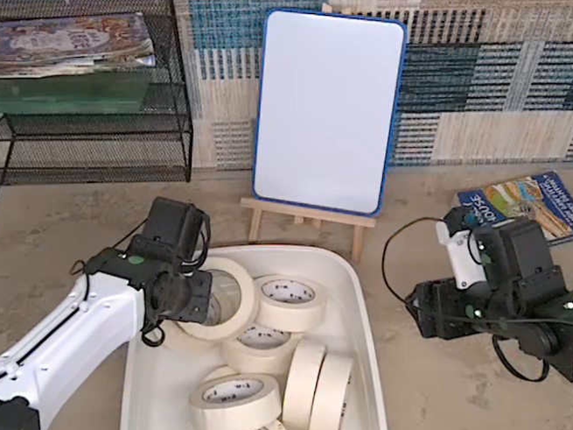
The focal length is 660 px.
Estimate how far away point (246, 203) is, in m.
1.104
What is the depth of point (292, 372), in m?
0.851
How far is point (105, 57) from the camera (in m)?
0.819
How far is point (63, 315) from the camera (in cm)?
57.2
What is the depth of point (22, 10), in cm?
101.8
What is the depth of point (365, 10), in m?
1.035
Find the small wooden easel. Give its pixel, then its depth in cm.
(359, 222), 105.8 cm
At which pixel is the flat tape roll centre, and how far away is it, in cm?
(246, 401), 82.0 cm
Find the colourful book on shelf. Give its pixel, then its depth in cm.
(77, 40), 87.8 cm
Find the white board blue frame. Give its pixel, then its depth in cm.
(328, 98), 101.3 cm
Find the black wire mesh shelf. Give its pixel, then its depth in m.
(89, 85), 1.060 m
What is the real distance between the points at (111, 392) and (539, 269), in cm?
54.2
